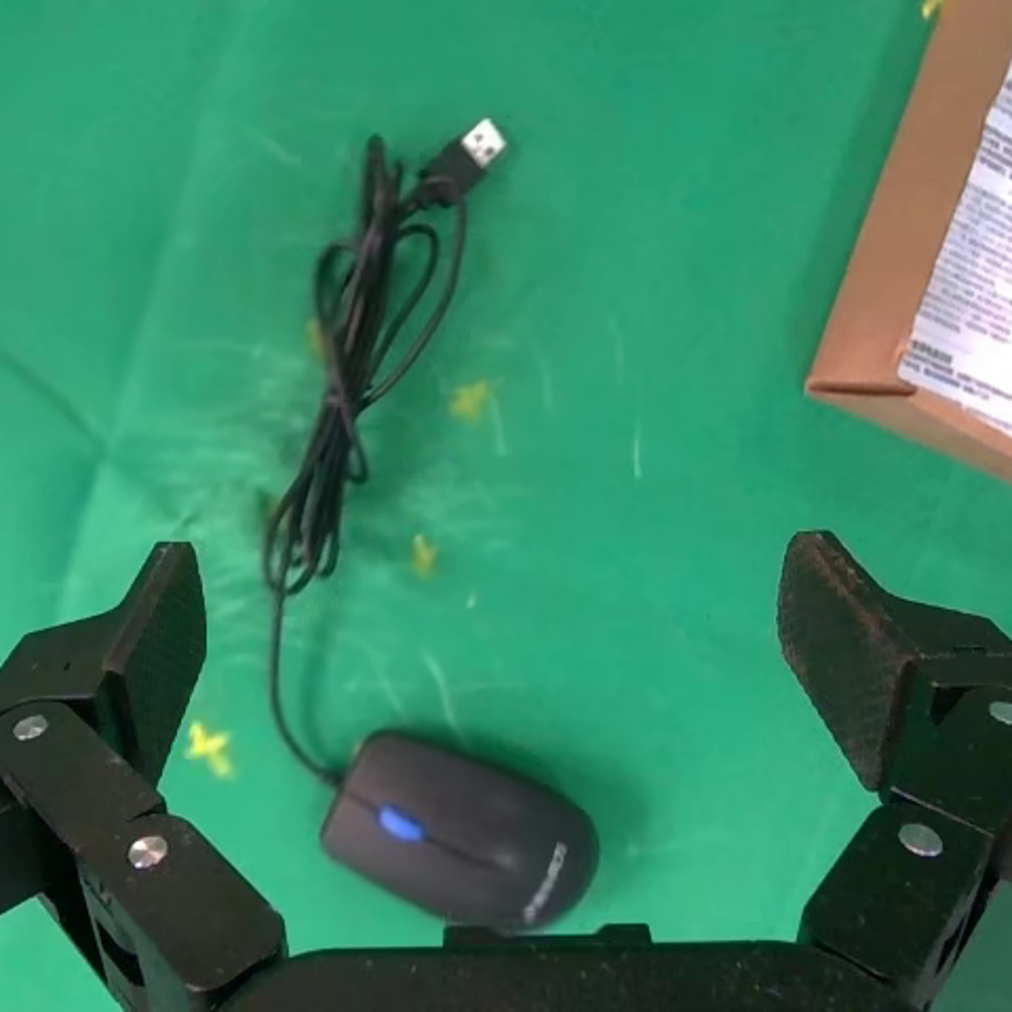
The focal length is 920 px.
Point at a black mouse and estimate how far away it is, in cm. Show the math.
Position in the image: (460, 833)
Edges: (339, 790), (584, 888)
Size in pixels = √((584 − 339)² + (888 − 790)²) = 264 px
True size ≈ 10.1 cm
Depth = focal length × true size ÷ size in pixels = 920 × 10.1 ÷ 264 = 35.2 cm
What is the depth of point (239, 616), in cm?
31.6
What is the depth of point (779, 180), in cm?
33.7
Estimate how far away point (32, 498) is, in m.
0.291
